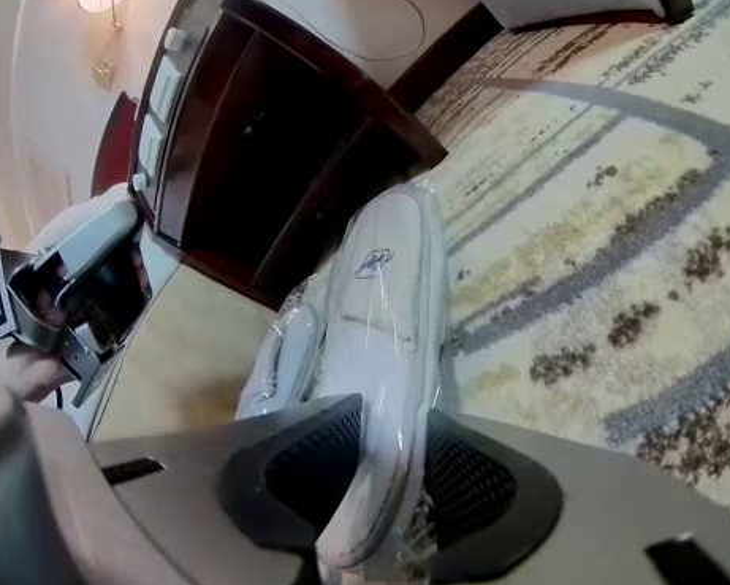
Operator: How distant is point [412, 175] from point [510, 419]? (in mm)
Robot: 364 millimeters.
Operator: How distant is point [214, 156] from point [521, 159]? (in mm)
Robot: 443 millimeters.
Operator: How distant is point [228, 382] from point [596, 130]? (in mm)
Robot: 658 millimeters.
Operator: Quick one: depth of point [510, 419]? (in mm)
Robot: 96 millimeters.
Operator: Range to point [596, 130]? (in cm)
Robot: 10.8 centimeters.
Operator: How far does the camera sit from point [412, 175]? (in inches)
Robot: 14.1 inches.
